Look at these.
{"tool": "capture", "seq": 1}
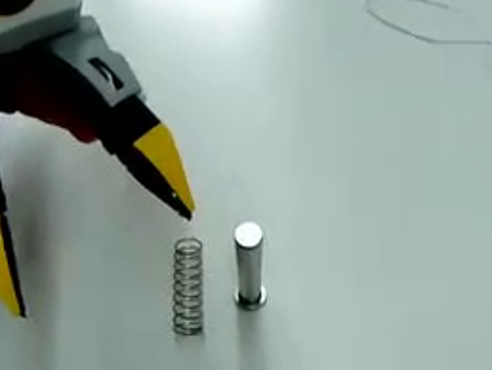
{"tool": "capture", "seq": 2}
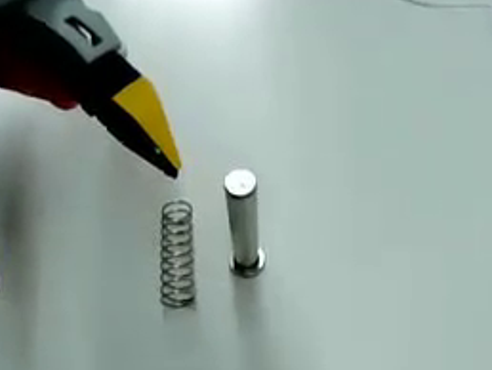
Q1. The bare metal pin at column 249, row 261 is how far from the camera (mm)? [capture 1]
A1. 170 mm

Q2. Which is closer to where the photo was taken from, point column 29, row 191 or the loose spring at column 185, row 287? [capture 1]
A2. The loose spring at column 185, row 287

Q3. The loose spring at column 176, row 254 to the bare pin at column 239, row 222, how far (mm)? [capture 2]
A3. 50 mm

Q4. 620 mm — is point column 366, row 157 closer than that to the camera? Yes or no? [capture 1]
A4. Yes

